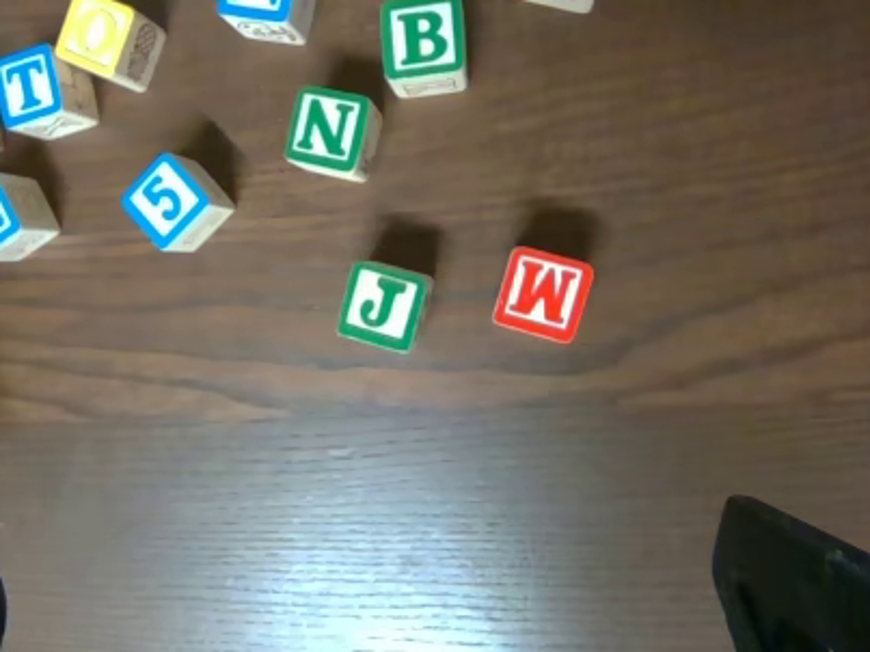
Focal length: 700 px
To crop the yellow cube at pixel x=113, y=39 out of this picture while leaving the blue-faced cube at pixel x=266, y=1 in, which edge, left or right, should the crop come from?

left

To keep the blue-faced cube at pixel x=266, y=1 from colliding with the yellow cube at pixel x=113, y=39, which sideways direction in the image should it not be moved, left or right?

left

